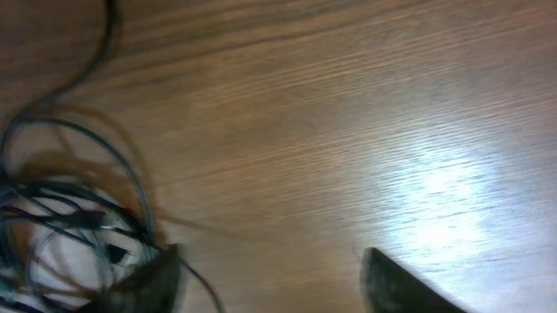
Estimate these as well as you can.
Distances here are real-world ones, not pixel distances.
Between point [185, 72] and point [312, 238], the distance is 14.7 centimetres.
Ranking point [34, 293] and point [185, 72] by depth, the farther comes out as point [34, 293].
The distance between the lens and point [330, 131] is 18.8 centimetres.
